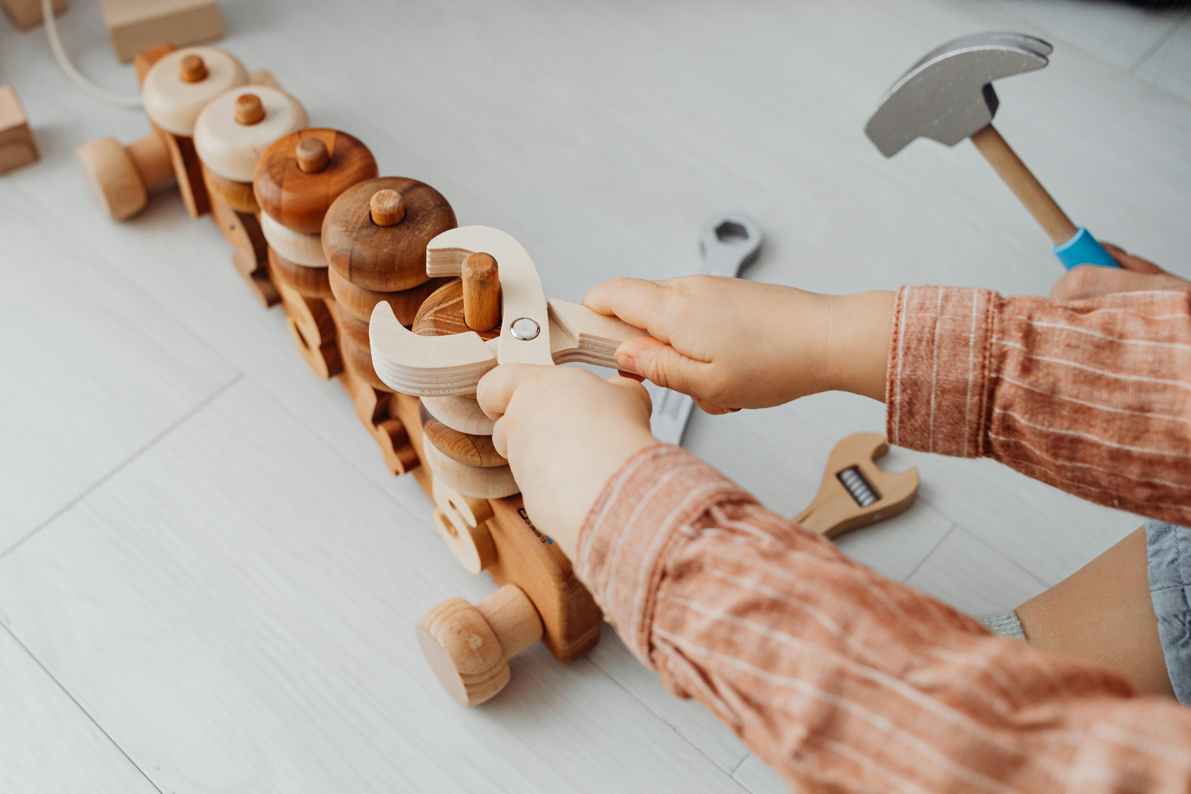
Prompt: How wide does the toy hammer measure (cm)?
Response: approximately 9.4 cm

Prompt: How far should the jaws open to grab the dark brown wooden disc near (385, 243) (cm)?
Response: approximately 5.3 cm

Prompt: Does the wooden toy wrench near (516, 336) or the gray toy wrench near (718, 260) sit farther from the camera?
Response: the gray toy wrench

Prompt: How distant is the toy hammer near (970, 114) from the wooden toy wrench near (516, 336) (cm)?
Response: approximately 27.3 cm

